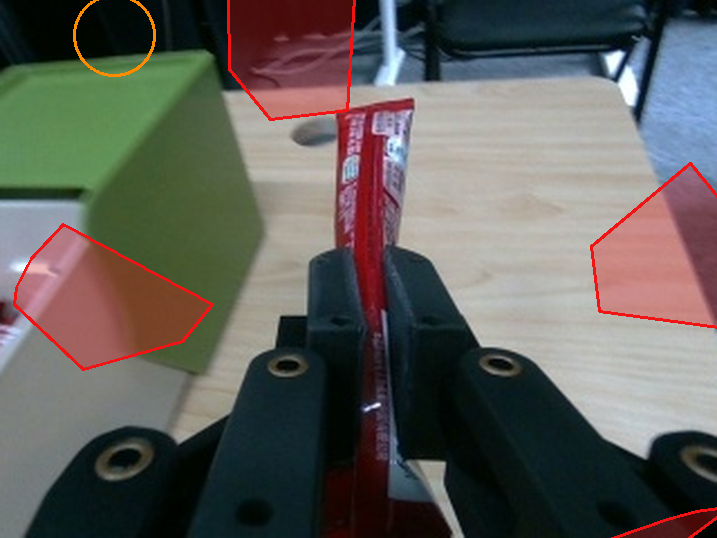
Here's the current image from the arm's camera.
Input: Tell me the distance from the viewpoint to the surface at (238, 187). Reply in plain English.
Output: Depth: 29.2 centimetres.
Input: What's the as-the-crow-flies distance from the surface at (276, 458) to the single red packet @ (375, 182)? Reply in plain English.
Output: ~9.2 centimetres
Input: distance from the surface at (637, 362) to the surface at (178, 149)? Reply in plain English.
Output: About 24.3 centimetres, straight-line.
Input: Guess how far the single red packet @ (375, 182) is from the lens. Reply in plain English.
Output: Roughly 13.4 centimetres.
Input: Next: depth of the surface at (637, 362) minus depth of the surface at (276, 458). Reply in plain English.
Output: 19.1 centimetres farther.
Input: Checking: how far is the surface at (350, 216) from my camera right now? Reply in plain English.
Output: Roughly 13.1 centimetres.
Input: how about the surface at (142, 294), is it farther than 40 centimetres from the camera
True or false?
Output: False.
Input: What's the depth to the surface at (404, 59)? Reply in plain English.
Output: The surface at (404, 59) sits about 193.4 centimetres away.
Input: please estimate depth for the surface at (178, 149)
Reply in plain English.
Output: Maybe 22.5 centimetres.
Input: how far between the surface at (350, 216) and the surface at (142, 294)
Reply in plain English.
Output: They're about 11.6 centimetres apart.
